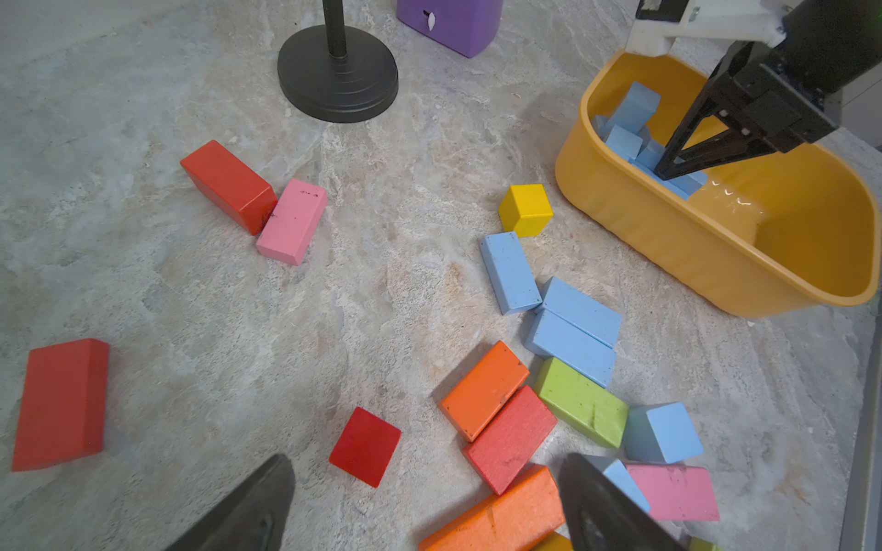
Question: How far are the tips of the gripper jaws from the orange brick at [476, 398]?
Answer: 10.2 centimeters

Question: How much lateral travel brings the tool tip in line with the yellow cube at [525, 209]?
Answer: 7.3 centimeters right

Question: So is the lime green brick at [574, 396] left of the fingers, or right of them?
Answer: right

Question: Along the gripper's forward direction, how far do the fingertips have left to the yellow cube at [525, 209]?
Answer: 17.2 centimeters

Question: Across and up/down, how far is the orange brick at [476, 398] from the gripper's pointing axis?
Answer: 2.9 centimeters right, then 5.7 centimeters down

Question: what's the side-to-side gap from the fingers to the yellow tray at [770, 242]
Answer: 31.7 centimeters right

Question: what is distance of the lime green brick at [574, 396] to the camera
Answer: 20.2 centimeters

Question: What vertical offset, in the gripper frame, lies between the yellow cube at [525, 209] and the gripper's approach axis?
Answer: 3.0 centimeters up

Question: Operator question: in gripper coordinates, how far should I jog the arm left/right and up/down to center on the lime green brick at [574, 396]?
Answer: 9.5 centimeters right, then 6.4 centimeters down

